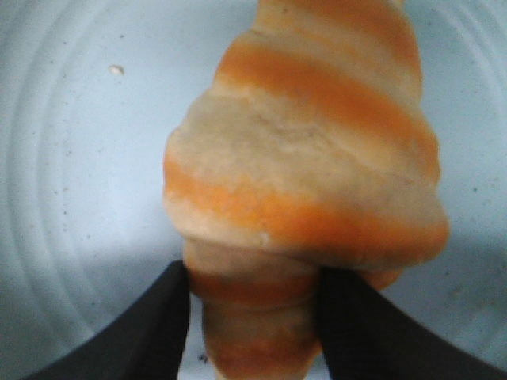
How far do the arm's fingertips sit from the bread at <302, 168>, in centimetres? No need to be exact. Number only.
5
